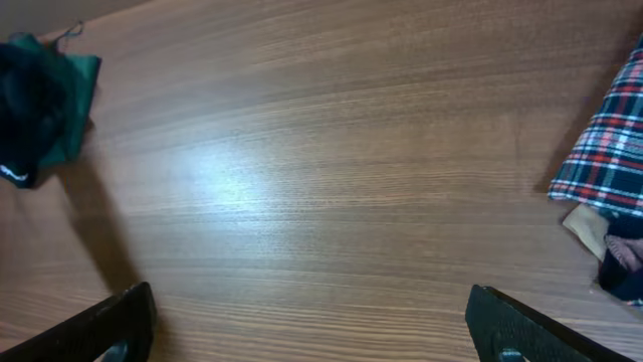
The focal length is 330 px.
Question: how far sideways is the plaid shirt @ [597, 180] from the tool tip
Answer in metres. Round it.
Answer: 0.26 right

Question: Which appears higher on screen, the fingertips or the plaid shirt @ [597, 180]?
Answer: the plaid shirt @ [597, 180]

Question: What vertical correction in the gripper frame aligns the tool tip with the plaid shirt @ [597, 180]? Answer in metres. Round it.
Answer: 0.06 down

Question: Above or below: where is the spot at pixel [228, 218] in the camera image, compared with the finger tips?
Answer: above

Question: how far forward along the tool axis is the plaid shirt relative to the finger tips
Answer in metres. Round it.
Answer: 0.21

